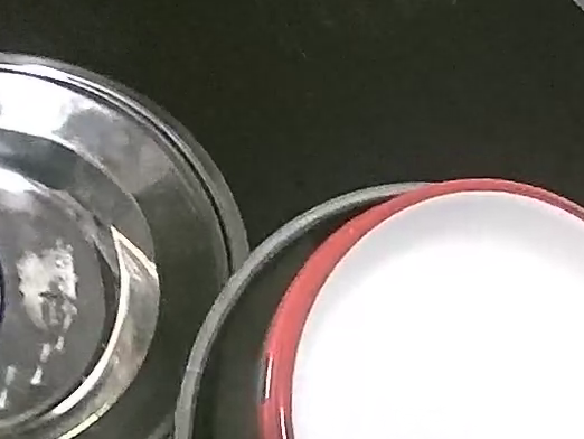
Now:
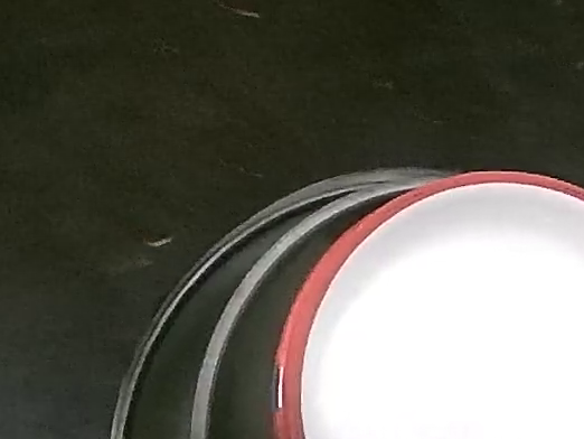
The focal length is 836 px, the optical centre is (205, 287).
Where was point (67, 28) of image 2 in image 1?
out of view
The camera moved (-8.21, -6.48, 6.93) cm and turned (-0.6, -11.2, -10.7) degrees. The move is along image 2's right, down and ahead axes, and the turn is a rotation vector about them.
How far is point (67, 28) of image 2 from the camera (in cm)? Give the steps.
Same point in image 1: out of view, so can't triangulate
Depth by eye ≈ 27.6 cm
